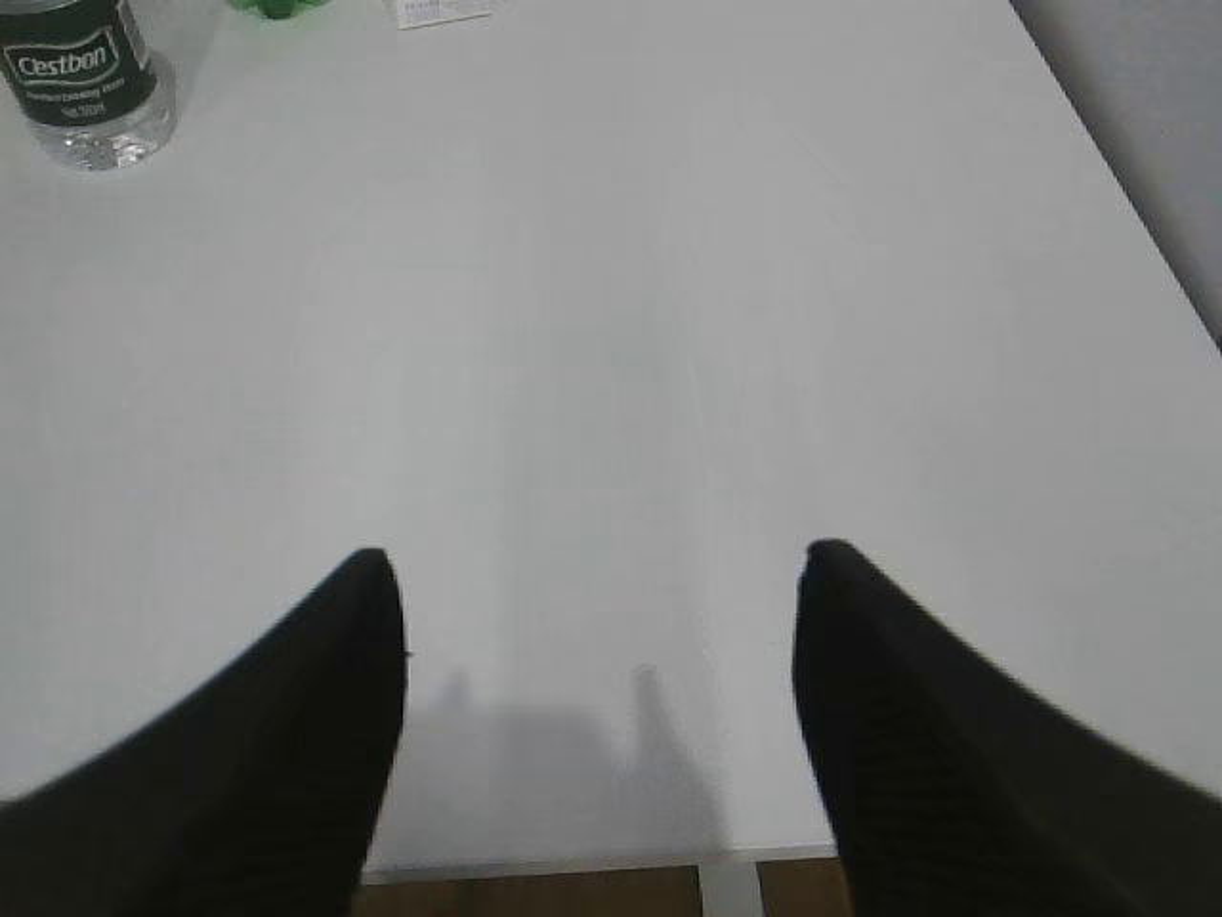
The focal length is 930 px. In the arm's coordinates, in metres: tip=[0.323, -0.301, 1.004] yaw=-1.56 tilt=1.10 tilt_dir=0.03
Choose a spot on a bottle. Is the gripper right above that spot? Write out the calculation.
Bottle: at (96, 96)
Going straight down, the gripper lands at: (622, 903)
Gap right in the picture ≈ -0.195 m
Gap up in the picture ≈ 0.277 m
Picture right, in the arm's axes = (cos(yaw), sin(yaw)) = (cos(-1.56), sin(-1.56)) = (0.011, -1.000)
Picture up, in the arm's axes = (-sin(yaw), cos(yaw)) = (1.000, 0.011)
Move = gap right · picture right + gap up · picture up = -0.195 · (0.011, -1.000) + 0.277 · (1.000, 0.011) = (0.275, 0.198) m
Target = tip + move = (0.323, -0.301) + (0.275, 0.198) = (0.598, -0.103) m
Length of the move = √(0.275² + 0.198²) = 0.339 m
Lined up (within 0.02 m)? 0.339 ≥ 0.02, so no
